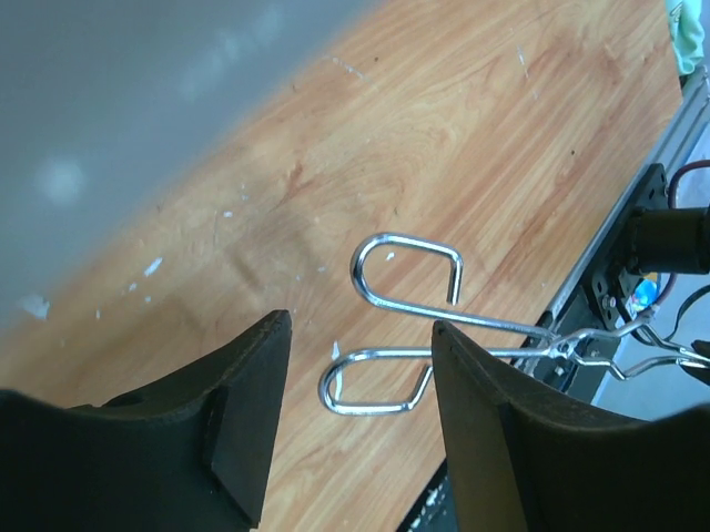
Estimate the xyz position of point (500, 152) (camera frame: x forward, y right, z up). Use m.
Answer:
(0.306, 0.099, 0.083)

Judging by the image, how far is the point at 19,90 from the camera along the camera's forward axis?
0.144 metres

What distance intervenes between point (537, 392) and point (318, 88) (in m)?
0.182

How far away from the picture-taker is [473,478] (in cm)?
8.9

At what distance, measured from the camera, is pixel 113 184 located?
0.163 metres

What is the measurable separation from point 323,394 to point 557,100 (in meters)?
0.297

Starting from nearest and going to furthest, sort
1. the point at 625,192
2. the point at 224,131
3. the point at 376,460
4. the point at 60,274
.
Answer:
the point at 60,274
the point at 224,131
the point at 376,460
the point at 625,192

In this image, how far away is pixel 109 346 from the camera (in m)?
0.165

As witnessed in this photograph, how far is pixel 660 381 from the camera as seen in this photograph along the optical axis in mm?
516

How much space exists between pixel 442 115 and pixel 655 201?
1.071ft

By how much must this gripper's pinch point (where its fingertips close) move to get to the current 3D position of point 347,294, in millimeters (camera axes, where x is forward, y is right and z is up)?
(83, -7, 6)

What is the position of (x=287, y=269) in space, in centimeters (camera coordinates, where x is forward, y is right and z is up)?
(21.0, -3.6, 0.0)

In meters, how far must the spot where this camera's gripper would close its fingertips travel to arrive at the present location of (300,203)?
0.086

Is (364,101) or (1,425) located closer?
(1,425)

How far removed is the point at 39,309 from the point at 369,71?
188 mm

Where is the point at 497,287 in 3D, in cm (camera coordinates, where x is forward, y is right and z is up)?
(31.2, 9.8, -1.3)

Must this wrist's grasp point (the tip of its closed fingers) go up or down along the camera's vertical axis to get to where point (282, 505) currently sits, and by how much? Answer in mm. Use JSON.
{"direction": "down", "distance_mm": 99}

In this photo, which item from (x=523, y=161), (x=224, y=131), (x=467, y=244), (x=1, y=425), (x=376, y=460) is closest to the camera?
(x=1, y=425)

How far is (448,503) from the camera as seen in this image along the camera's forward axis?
11.52 inches

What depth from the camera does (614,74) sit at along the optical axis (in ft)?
1.337

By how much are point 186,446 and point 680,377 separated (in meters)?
0.673

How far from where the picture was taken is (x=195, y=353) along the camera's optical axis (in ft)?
0.607

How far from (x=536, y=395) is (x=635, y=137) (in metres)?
0.466

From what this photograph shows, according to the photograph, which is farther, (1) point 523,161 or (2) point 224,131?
(1) point 523,161

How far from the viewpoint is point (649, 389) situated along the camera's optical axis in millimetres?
495

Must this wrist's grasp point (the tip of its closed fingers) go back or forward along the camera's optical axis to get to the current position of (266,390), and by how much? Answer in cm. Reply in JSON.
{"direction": "back", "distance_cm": 3.7}

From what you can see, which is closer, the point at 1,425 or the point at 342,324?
the point at 1,425
